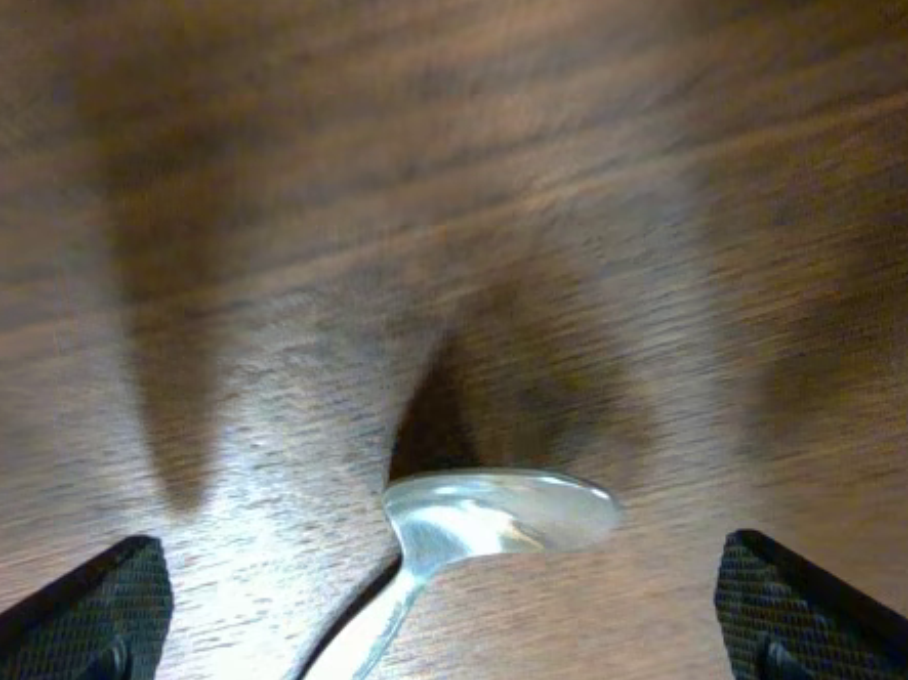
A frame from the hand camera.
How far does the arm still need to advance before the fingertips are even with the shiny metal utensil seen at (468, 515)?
0.6 cm ahead.

